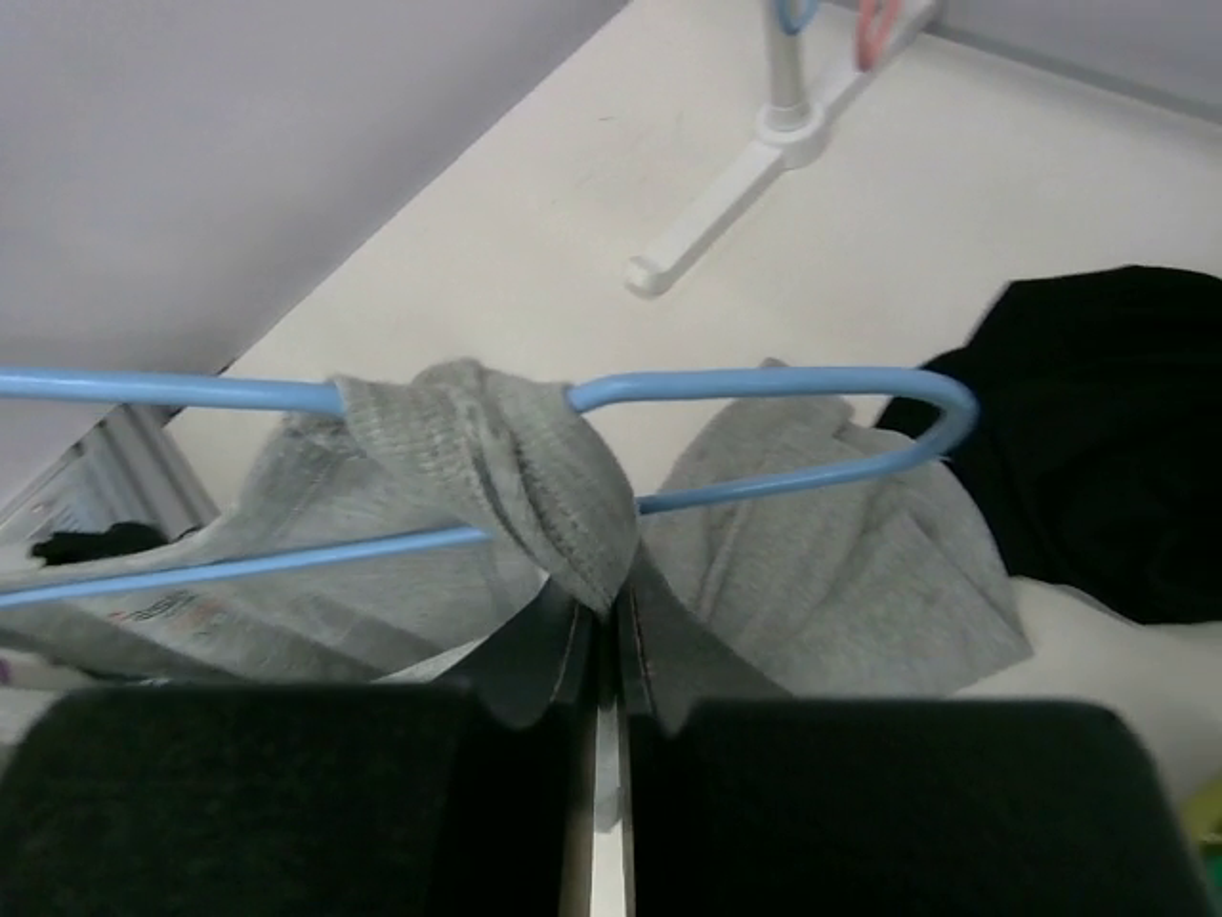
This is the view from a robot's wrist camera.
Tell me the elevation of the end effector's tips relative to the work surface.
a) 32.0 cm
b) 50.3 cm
a
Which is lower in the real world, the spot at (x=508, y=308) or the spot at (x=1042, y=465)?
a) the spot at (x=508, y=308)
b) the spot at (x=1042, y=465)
a
